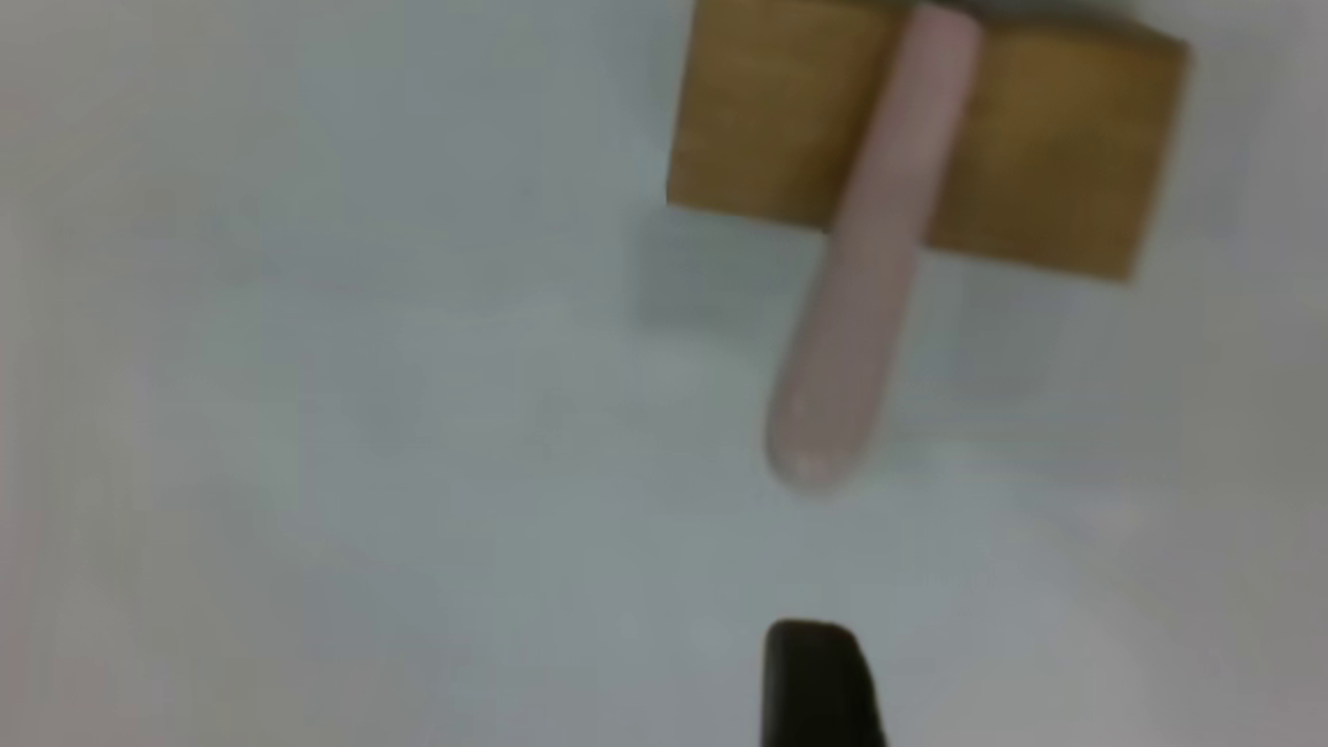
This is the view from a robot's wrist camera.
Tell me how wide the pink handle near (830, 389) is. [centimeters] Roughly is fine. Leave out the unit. 1
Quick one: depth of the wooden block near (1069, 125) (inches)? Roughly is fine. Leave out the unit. 7
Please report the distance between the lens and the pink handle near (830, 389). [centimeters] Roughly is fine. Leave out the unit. 19
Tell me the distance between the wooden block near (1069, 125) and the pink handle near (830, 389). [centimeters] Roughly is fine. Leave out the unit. 5
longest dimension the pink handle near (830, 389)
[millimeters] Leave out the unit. 67
